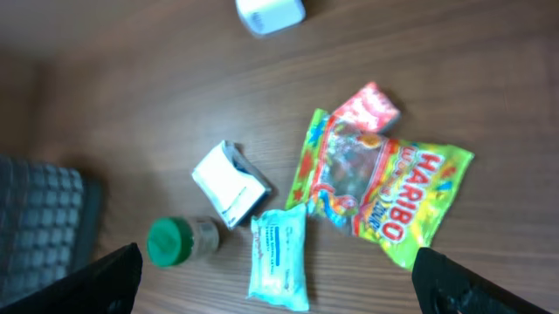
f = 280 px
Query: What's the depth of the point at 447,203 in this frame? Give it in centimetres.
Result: 30.5 centimetres.
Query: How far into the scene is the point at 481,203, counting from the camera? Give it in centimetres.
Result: 29.9 centimetres.
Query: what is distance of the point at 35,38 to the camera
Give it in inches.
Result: 28.4 inches.
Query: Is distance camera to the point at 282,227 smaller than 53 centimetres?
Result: Yes.
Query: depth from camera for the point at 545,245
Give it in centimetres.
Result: 27.2 centimetres.
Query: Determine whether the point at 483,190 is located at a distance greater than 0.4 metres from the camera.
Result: No.
